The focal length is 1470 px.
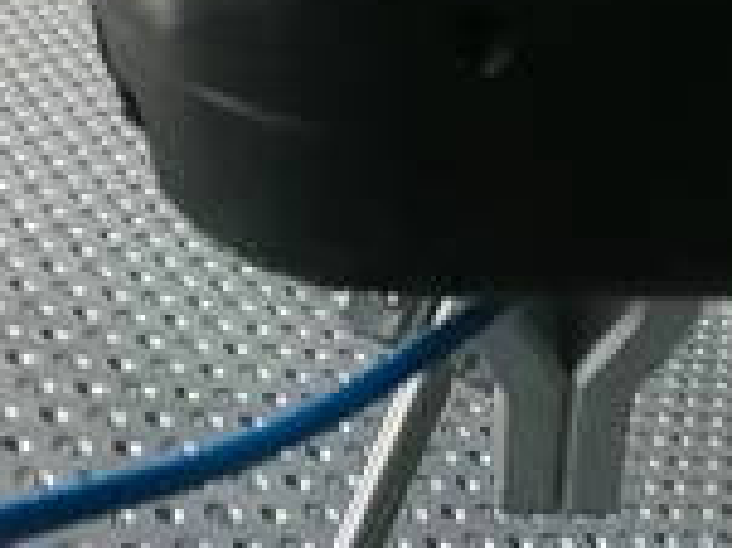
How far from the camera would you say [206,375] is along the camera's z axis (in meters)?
0.419

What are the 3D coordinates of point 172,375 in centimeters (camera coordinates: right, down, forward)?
(-5.4, 2.8, 41.2)

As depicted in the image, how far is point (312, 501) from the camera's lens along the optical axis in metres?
0.374

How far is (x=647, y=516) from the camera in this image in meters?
0.435

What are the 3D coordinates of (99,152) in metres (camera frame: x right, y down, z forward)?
(-0.098, -0.044, 0.556)

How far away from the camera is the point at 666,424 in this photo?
1.661ft

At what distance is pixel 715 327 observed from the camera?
0.628 meters

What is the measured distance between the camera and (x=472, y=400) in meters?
0.470

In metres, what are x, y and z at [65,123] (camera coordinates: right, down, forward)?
(-0.113, -0.056, 0.573)

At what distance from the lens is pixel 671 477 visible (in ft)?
1.531

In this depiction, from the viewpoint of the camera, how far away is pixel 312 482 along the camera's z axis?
1.254ft

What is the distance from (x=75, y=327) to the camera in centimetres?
41.9
